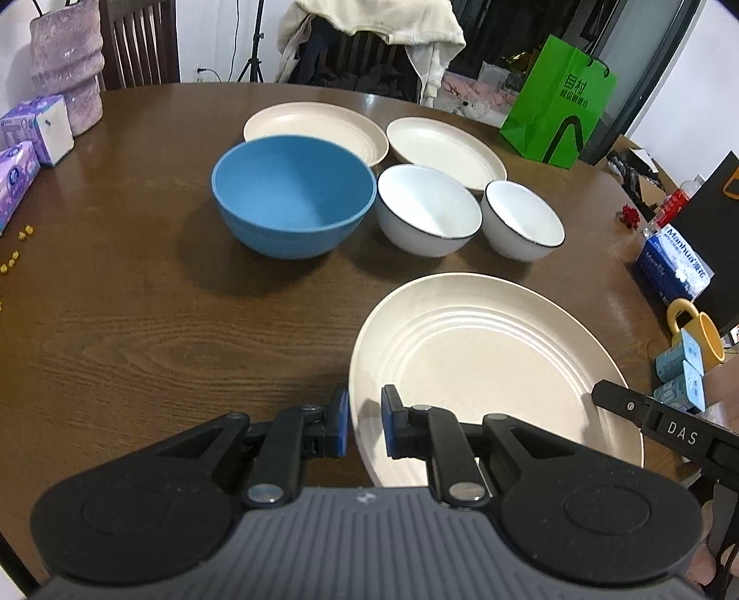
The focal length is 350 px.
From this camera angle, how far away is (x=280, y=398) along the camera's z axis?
0.841 ft

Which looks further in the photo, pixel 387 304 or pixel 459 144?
pixel 459 144

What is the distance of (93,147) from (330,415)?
0.562m

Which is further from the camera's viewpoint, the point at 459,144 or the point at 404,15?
the point at 404,15

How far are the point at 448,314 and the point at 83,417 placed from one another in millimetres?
294

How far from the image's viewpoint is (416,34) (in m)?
1.001

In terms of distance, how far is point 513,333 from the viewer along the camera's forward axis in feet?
0.734

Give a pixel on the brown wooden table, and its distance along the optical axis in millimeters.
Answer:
(138, 300), 266 millimeters

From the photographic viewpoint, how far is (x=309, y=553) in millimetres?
44

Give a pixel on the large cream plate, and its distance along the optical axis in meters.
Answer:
(489, 369), 0.206 meters

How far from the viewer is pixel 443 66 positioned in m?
1.167

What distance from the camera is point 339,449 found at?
10.1cm

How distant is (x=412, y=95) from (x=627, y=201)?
3.096ft

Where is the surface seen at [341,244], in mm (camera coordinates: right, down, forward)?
(-28, -67, 358)

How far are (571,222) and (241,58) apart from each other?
5.430 ft

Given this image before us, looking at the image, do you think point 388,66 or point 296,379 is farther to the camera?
point 388,66

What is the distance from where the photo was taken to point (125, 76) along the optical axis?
22.58 inches

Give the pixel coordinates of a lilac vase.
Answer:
(66, 64)

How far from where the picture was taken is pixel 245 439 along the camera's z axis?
8.7cm

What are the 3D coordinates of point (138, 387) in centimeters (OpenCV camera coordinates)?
(-18.4, 6.3, 22.8)
